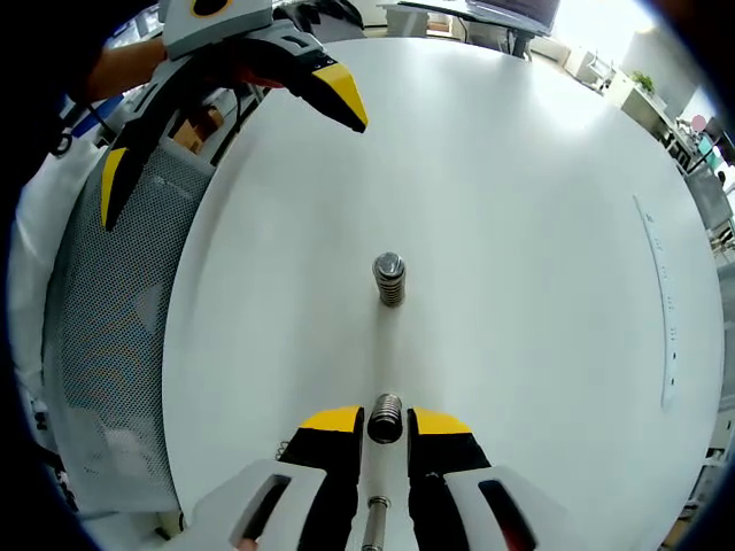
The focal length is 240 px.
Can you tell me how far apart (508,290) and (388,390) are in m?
0.111

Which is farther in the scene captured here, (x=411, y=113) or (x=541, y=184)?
(x=411, y=113)

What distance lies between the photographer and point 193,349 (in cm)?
16.4

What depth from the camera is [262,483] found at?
43mm

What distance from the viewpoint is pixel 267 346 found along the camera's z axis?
0.532 ft

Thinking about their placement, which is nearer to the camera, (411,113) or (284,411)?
(284,411)

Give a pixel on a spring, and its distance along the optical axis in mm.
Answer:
(385, 417), 103 mm

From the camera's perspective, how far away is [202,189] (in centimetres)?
22.3

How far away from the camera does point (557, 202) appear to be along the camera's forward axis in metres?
0.180

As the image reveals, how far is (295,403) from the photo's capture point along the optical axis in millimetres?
150

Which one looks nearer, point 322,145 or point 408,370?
point 408,370

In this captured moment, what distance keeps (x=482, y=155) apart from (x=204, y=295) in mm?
292

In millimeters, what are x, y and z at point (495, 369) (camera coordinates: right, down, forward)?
(80, 53, 149)

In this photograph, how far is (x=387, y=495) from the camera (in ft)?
0.423

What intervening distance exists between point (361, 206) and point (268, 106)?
0.258 meters

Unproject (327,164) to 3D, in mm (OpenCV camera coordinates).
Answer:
(-48, -120, 203)

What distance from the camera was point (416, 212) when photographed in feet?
0.600

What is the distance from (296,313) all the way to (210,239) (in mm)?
127
